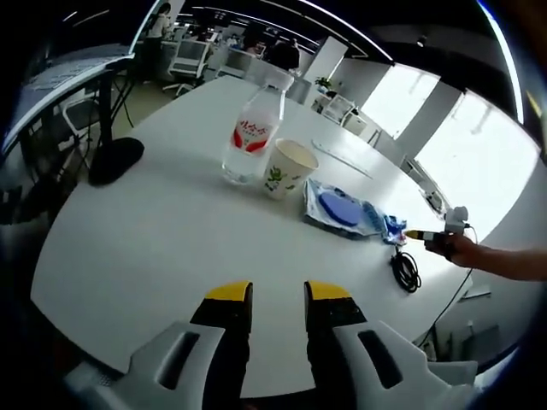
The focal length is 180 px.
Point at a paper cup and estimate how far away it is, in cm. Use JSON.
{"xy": [291, 162], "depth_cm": 23.6}
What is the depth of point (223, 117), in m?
0.410
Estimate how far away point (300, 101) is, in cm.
102.2
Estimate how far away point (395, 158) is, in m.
1.495
